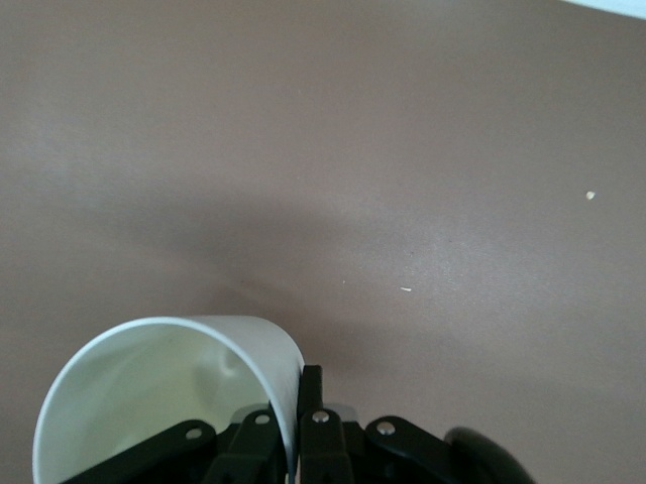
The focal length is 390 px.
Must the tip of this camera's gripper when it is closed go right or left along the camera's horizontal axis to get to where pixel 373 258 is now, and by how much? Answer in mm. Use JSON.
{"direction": "right", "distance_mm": 41}

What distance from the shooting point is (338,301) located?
9.54 inches

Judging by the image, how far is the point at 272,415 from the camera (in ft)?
0.386

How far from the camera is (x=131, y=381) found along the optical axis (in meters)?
0.155

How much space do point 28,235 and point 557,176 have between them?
0.340m

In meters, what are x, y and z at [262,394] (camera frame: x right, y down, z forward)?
(-0.032, 0.077, 0.198)

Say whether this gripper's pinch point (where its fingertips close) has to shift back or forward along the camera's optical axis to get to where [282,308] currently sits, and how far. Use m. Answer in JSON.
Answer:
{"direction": "forward", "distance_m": 0.080}

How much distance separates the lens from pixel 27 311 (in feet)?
0.832

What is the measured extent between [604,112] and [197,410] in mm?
286

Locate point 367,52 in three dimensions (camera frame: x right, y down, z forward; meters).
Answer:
(0.027, -0.121, 0.245)

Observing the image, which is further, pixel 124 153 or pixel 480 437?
pixel 124 153

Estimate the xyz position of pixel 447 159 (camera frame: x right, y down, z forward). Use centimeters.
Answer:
(7.5, -5.2, 24.1)

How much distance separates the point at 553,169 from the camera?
23.7 cm

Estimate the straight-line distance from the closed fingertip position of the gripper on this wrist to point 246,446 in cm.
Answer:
6.3

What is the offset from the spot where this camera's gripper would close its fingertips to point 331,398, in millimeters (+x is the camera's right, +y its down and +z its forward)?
(15, 36, 77)

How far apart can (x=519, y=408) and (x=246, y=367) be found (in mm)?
166

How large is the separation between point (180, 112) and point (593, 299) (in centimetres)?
28.2

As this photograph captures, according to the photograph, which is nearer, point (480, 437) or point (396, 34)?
point (480, 437)

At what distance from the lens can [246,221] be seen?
0.247 m

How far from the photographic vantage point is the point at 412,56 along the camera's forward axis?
0.244m

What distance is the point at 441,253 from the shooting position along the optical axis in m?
0.240

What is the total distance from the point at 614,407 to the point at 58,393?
285 millimetres

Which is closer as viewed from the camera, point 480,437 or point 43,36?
point 480,437

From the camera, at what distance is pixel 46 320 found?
9.95 inches

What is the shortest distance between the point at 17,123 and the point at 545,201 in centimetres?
34.4
